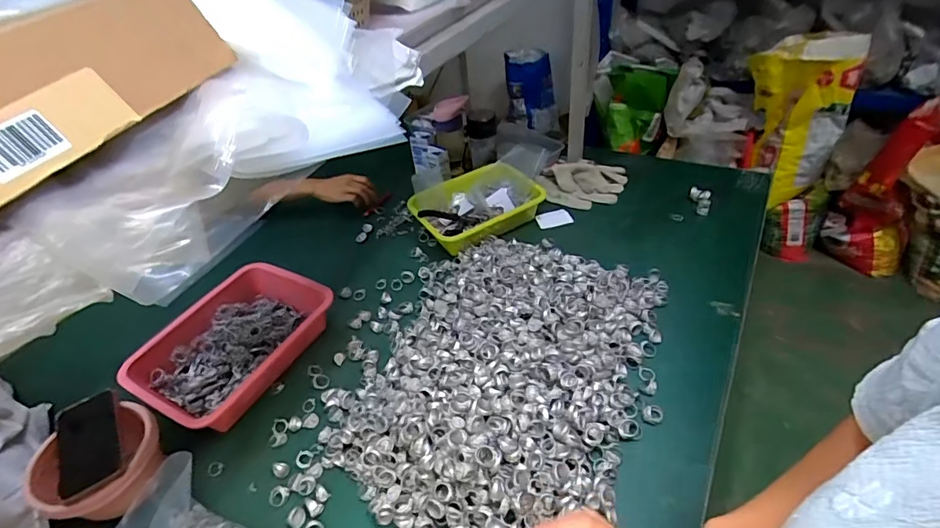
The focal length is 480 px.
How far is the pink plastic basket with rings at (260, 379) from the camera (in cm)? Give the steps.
Edge pixels: (299, 273), (161, 413)
True size ≈ 34.4 cm
Size in pixels = √((299 - 161)² + (413 - 273)²) = 197 px
Distance = focal length · true size / size in pixels = 480 · 34.4 / 197 = 83.8 cm
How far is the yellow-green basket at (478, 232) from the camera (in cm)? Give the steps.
Edge pixels: (426, 230), (535, 181)
True size ≈ 27.0 cm
Size in pixels = √((535 - 426)² + (230 - 181)²) = 120 px
Distance = focal length · true size / size in pixels = 480 · 27.0 / 120 = 108.0 cm
